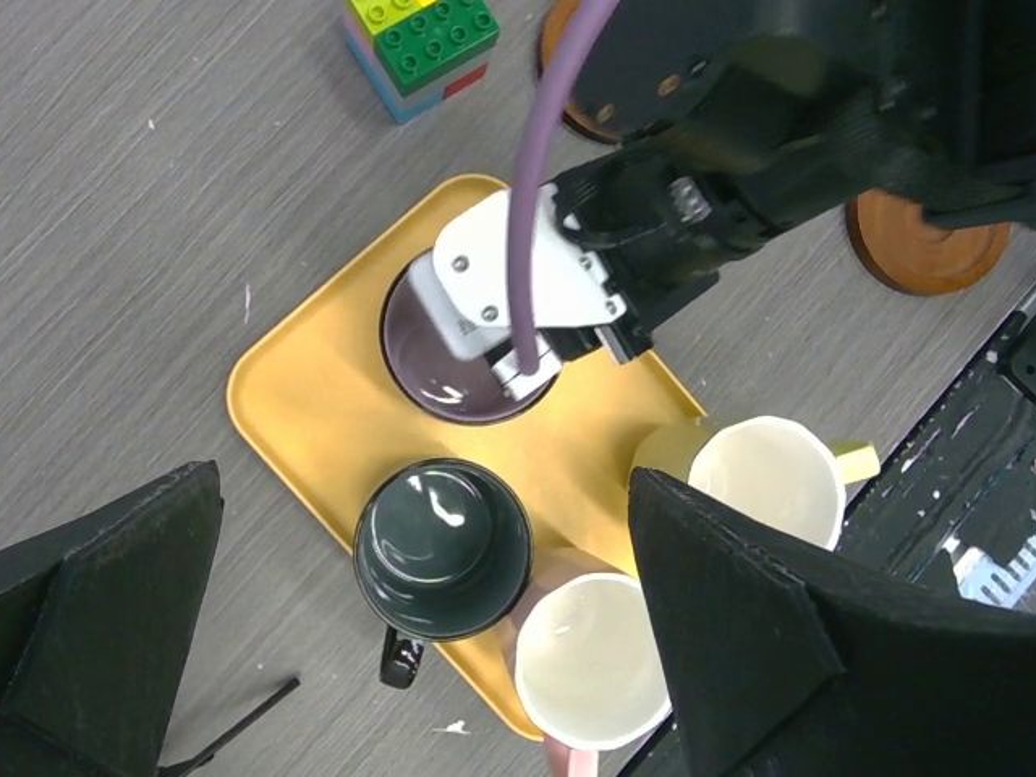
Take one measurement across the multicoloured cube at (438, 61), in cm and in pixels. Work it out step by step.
True size: about 7.6 cm
Edges: (360, 61), (488, 61)
Size in pixels = 488 - 360 = 128 px
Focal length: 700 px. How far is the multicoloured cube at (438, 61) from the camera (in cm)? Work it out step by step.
Distance from the camera = focal length * true size / size in pixels = 700 * 7.6 / 128 = 41.6 cm
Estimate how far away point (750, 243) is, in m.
0.254
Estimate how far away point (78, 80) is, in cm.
42.2
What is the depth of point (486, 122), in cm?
44.3
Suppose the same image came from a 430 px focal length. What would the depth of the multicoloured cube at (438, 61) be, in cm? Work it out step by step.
Distance from the camera = focal length * true size / size in pixels = 430 * 7.6 / 128 = 25.5 cm
